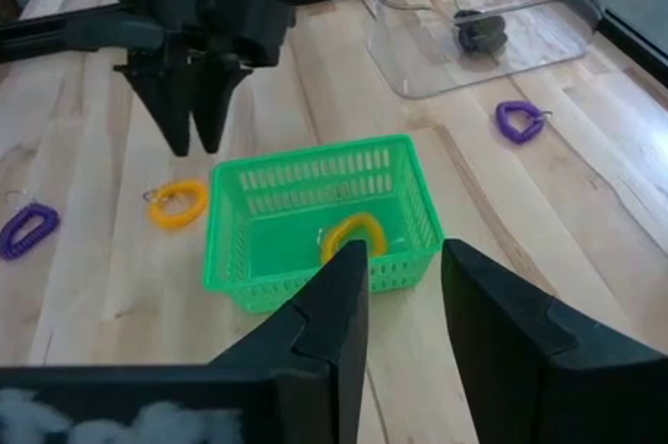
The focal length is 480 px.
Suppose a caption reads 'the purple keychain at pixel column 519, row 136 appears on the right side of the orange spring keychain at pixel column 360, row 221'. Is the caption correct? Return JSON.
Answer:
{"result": "yes"}
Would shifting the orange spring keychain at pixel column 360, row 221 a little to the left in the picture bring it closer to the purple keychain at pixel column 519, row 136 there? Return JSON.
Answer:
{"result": "no"}
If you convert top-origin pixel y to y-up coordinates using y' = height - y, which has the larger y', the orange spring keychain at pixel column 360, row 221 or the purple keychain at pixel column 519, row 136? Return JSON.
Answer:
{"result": "the purple keychain"}
